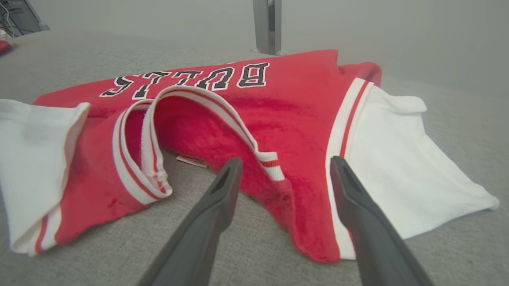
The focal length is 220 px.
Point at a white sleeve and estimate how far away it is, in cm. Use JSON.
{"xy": [416, 183], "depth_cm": 15.3}
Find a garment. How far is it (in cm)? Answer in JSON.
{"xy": [270, 110], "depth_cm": 17.4}
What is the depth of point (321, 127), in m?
0.17
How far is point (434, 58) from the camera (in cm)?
48.1
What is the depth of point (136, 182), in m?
0.13
